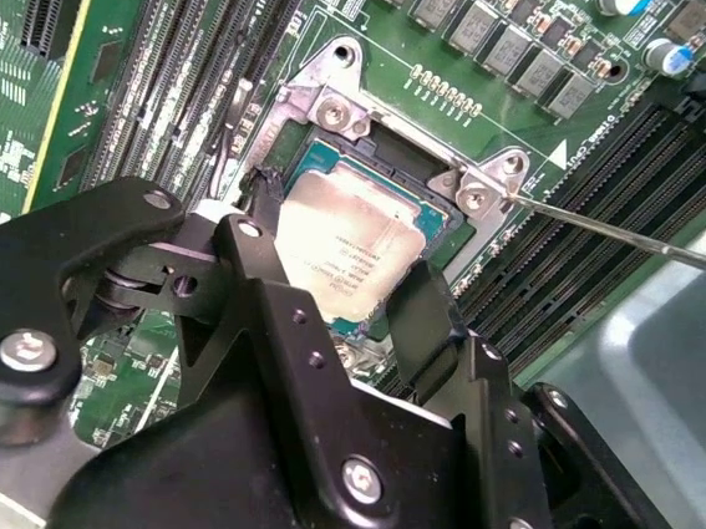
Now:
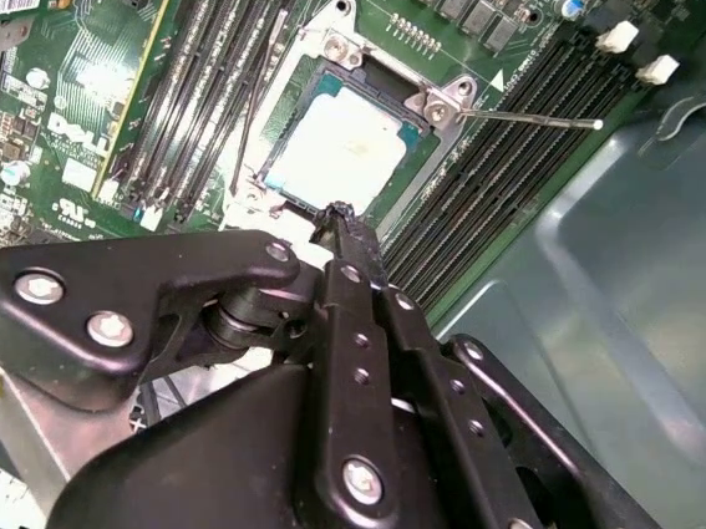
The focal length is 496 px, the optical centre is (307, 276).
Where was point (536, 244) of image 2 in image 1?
[599, 362]
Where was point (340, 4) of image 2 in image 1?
[340, 51]
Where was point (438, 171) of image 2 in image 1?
[472, 267]
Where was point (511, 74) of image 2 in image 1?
[578, 146]
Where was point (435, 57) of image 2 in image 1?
[472, 124]
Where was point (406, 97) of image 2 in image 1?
[431, 176]
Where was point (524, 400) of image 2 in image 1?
on the gripper
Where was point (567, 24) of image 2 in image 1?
[665, 82]
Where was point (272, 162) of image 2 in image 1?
hidden
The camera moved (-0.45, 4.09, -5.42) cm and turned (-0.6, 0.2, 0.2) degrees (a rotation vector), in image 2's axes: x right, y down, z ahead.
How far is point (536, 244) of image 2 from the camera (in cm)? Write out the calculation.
Same point in image 1: (599, 362)
Lens distortion: small
Without the rotation = (599, 362) rotated by (0.6, -0.2, -0.2) degrees = (596, 355)
Shift in y = 355 − 244 = 111 px
Pixels from centre = 355 − 276 = 79 px
Depth = (focal length × move down − pixels from centre × move ahead) ÷ shift = (496 × 4.09 − 79 × (-5.42)) ÷ 111 = (2028.64 − (-428.18)) ÷ 111 = 2456.82 ÷ 111 = 22.1 cm
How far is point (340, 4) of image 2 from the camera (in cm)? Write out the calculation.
Same point in image 1: (340, 51)
Lens distortion: small
Without the rotation = (340, 51) rotated by (0.6, -0.2, -0.2) degrees = (338, 45)
Shift in y = 45 − 4 = 41 px
Pixels from centre = 45 − 276 = -231 px
Depth = (focal length × move down − pixels from centre × move ahead) ÷ shift = (496 × 4.09 − (-231) × (-5.42)) ÷ 41 = (2028.64 − 1252.02) ÷ 41 = 776.62 ÷ 41 = 18.9 cm
